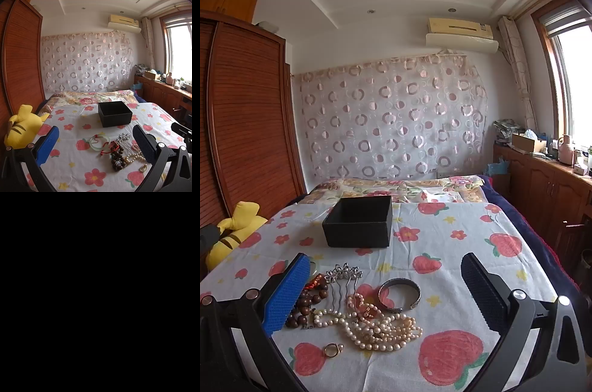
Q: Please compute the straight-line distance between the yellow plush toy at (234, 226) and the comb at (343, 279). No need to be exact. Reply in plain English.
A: Around 0.66m.
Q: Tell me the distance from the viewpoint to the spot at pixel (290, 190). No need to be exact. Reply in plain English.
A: About 1.27m.
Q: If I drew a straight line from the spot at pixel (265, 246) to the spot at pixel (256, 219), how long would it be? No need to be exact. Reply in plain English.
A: Roughly 0.44m in a straight line.
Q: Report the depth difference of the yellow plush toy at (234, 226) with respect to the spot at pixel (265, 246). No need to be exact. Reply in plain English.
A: The yellow plush toy at (234, 226) is farther by 0.20m.
